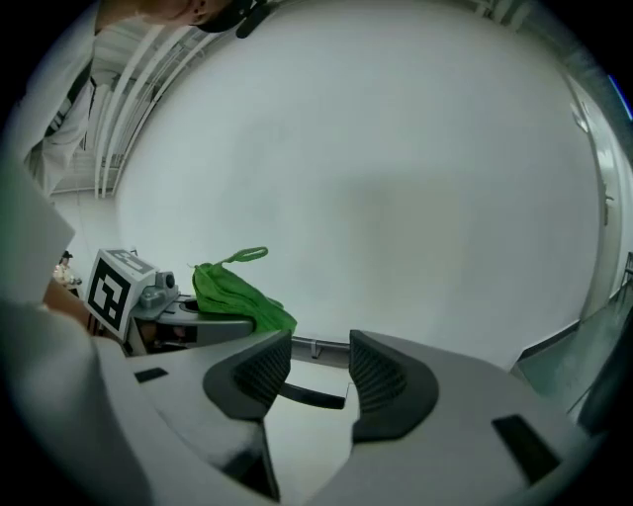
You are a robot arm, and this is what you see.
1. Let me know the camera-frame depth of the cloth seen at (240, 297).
It's roughly 147 millimeters from the lens.
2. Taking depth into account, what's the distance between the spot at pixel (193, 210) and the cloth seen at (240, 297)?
Best guess: 836 millimeters.
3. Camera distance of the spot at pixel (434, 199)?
Maybe 376 millimeters.
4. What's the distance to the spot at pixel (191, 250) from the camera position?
Estimated at 720 millimeters.
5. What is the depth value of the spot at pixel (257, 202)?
Around 544 millimeters.
